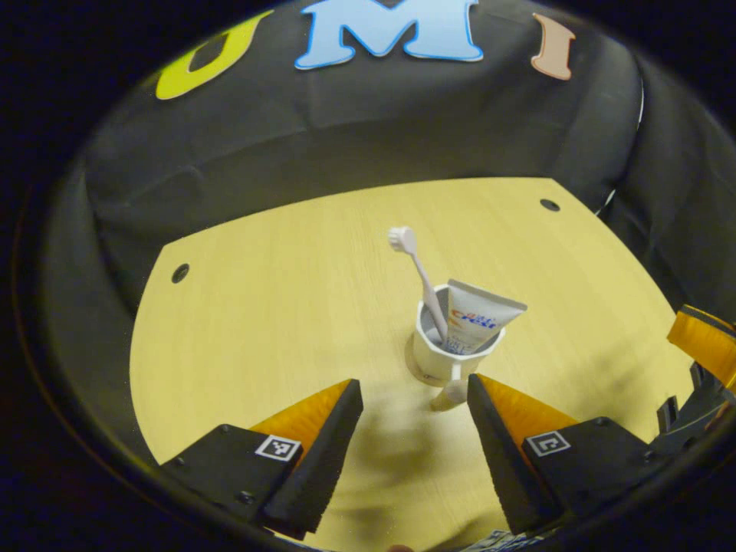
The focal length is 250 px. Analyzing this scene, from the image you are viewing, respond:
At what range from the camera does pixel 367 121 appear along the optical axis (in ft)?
1.32

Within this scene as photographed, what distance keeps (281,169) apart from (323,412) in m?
0.56

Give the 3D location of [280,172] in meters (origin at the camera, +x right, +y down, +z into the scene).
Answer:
(-0.213, -0.270, 0.503)

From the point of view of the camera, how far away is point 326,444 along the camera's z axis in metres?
0.08

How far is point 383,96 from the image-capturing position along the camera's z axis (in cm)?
35.0

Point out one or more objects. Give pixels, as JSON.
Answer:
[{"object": "tabletop", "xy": [258, 323]}]

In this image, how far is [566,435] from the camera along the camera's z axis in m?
0.05

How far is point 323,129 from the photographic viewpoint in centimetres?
41.7

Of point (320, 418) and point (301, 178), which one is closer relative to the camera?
point (320, 418)

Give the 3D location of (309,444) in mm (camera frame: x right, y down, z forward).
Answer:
(-28, 78, 77)

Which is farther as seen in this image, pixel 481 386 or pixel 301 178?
pixel 301 178

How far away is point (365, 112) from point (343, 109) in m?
0.04

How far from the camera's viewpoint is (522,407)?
0.09 meters

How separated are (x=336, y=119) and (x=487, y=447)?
1.859 feet

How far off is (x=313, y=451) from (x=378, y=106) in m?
0.54

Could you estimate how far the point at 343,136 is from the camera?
43.1 centimetres

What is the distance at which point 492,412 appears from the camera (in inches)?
3.56
